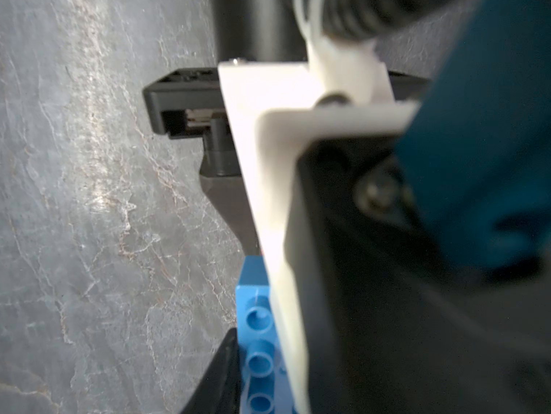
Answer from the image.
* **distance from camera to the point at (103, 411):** 206 mm.
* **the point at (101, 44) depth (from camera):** 137 mm.
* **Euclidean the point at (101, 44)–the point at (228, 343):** 161 mm.
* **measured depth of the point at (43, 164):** 150 mm.
